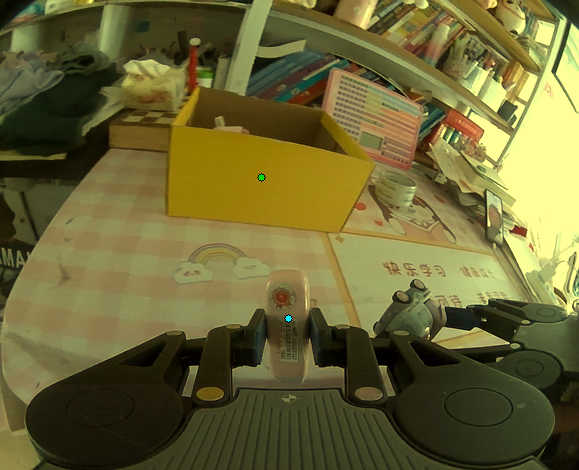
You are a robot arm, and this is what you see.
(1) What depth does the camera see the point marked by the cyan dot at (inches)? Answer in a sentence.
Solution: From the viewpoint of this photo, the point marked by the cyan dot is 5.0 inches away.
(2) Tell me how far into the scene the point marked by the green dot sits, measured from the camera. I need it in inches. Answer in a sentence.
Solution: The depth of the point marked by the green dot is 11.8 inches.
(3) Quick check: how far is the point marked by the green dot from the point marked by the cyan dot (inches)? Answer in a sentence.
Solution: The distance of the point marked by the green dot from the point marked by the cyan dot is about 8.3 inches.
